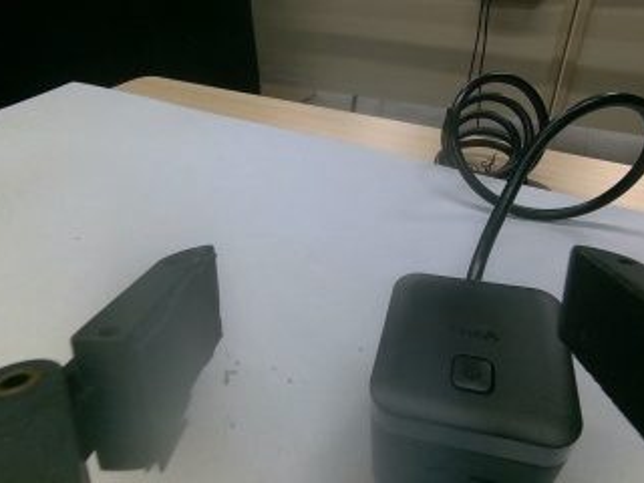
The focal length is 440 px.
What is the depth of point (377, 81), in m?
1.513
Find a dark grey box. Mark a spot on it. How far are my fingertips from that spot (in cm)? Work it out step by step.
Where the fingertips would meet: pixel (384, 266), depth ≈ 11.2 cm
Dark grey box: pixel (475, 387), depth ≈ 12.7 cm
Forward = object depth - fingertip depth = 12.7 - 11.2 = 1.5 cm
Right of the fingertips ≈ 2.8 cm
Down from the fingertips ≈ 3.6 cm
Straight-line distance = sqrt(forward^2 + right^2 + down^2) = sqrt(1.5^2 + 2.8^2 + 3.6^2) = 4.8 cm
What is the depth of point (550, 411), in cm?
12.0
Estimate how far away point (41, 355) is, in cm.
21.7
